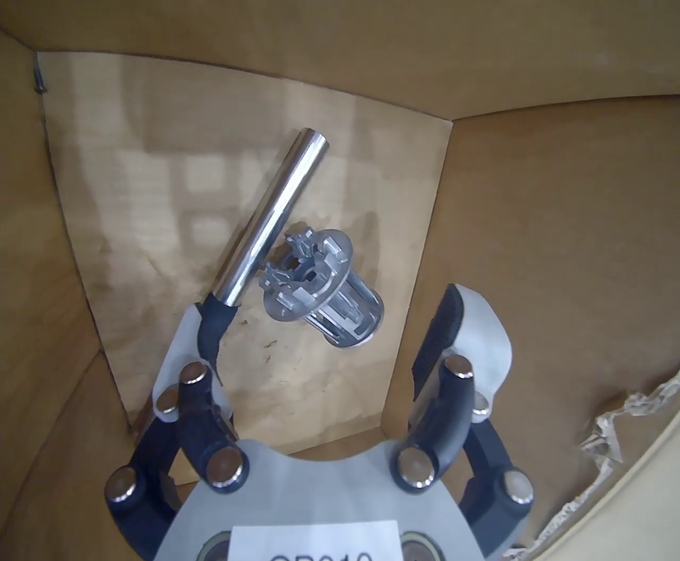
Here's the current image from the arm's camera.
Query: Length of the shiny metal rod near (x=270, y=218)? A rough figure will do. Tell me briefly.
Result: around 11 centimeters
Query: The shiny metal rod near (x=270, y=218) — how wide is it in reality? A rough figure will do. Tell me briefly.
Result: About 2 centimeters, judging by the image.
Query: Please report the distance between the lens and the grey cast cylinder near (x=324, y=289). A rough figure will do. Tell me briefly.
Result: Approximately 13 centimeters.
